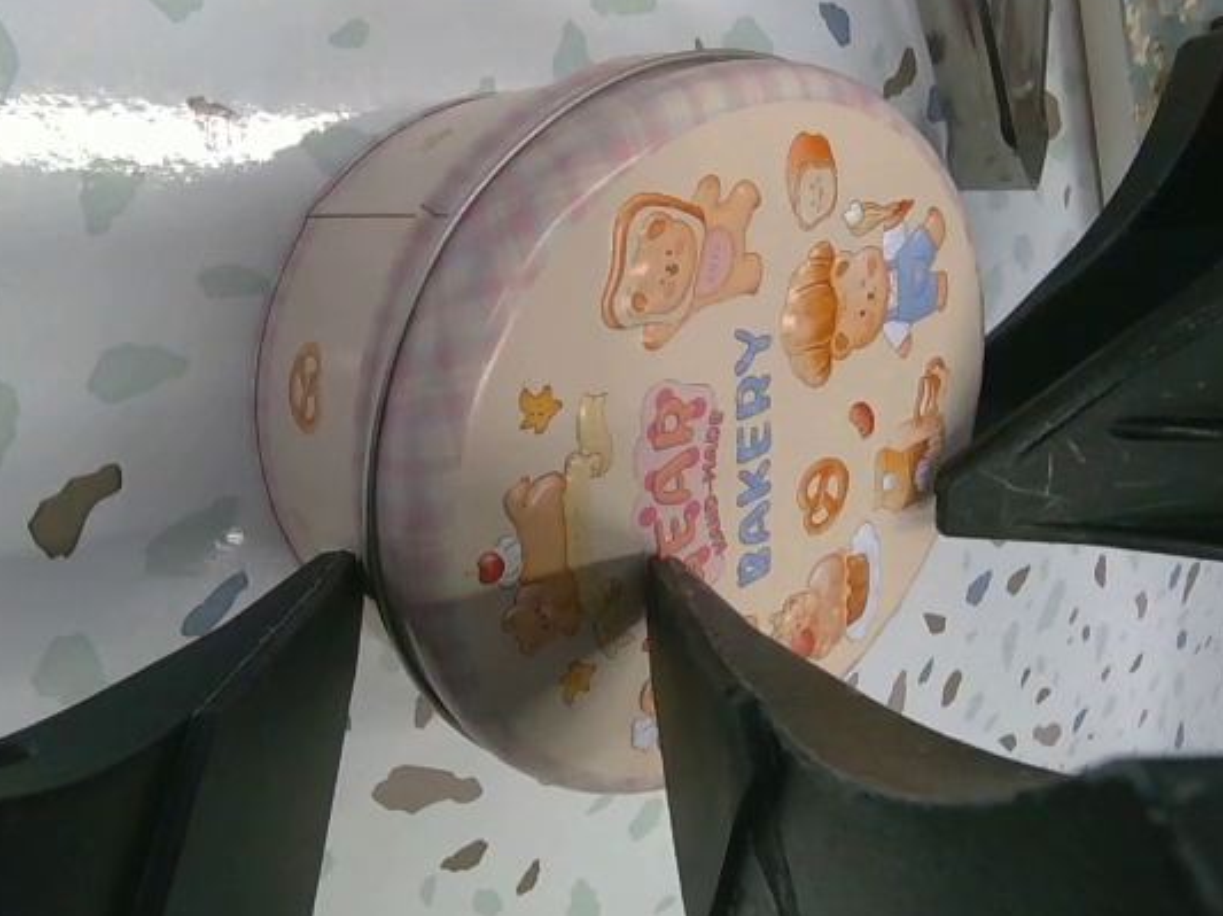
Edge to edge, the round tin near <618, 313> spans 0.12 meters.
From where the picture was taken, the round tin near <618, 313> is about 0.13 meters away.
